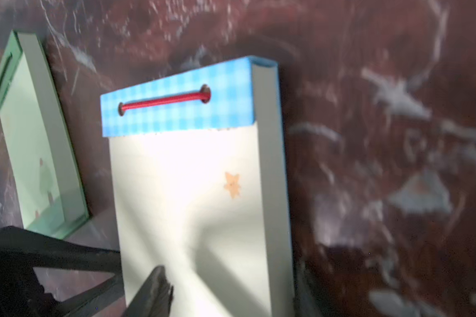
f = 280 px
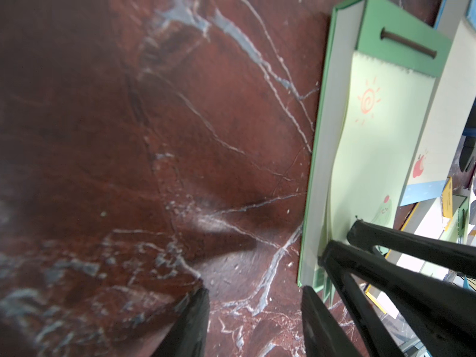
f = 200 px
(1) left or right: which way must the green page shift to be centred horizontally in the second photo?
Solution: Left.
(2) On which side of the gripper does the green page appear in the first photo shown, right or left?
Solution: Left.
